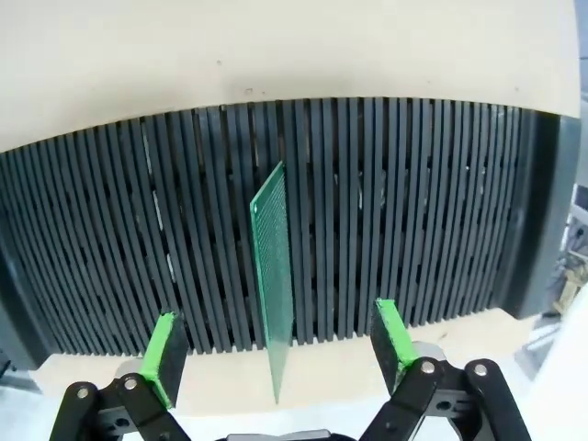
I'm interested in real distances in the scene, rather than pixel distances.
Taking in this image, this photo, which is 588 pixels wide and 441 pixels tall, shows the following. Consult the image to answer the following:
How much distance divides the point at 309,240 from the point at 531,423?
0.62m

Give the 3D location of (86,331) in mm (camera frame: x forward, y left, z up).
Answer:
(221, 168, -83)

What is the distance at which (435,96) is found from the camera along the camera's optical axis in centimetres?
20.4

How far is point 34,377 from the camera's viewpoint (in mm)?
264

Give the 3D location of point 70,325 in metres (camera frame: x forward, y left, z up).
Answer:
(0.218, 0.183, -0.079)

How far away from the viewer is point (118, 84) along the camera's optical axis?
177mm

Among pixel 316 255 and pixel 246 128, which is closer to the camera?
pixel 246 128

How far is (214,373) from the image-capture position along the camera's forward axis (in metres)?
0.27

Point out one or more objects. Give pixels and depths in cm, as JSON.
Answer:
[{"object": "rack", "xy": [413, 211], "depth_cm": 21.2}]

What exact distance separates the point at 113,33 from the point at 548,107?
1.105ft

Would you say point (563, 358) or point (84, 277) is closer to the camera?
point (84, 277)

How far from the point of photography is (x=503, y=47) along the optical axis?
0.19 m

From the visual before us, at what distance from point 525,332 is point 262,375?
1.013 feet

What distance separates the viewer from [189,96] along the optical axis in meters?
0.19

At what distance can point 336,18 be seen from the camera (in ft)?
0.58

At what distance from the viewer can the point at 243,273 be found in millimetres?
221

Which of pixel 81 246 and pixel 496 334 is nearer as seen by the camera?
pixel 81 246

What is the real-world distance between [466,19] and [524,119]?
0.08 meters
